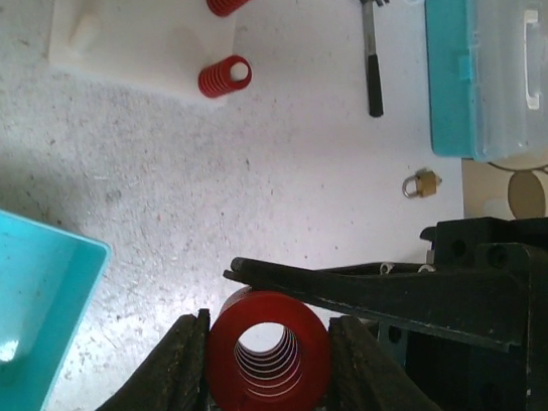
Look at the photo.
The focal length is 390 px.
I need the actual distance from point [34, 17] to point [446, 147], not the on-screen one.
about 54.0 centimeters
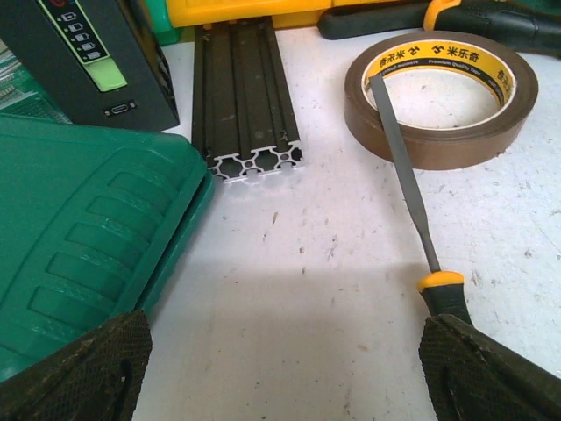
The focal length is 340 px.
I need the actual distance from point [448, 119] to point [128, 297], not the on-screen one.
about 19.0 centimeters
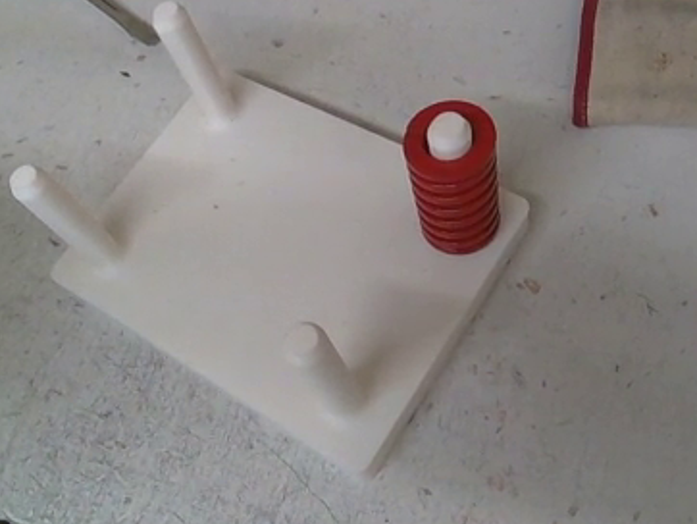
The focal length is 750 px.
I need the actual distance from point [649, 133] to point [376, 26], not the on-screen one.
about 13.3 centimeters
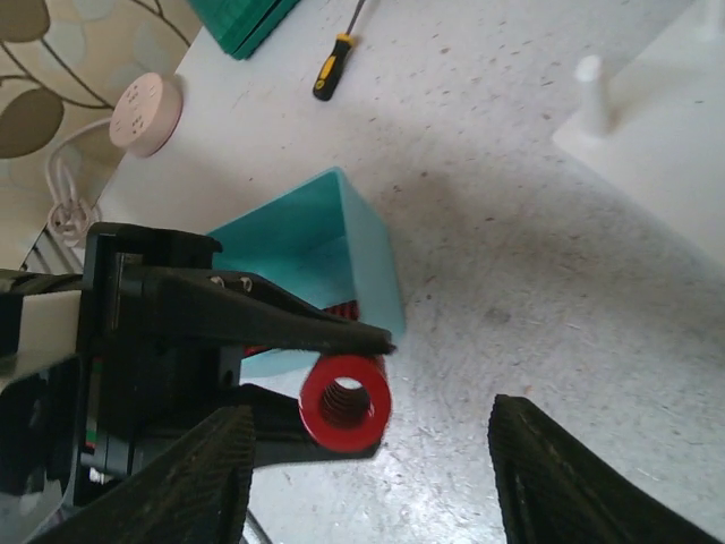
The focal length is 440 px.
I need the actual distance from point [544, 370] to point [582, 396], not the on-screen one.
about 2.3 centimeters
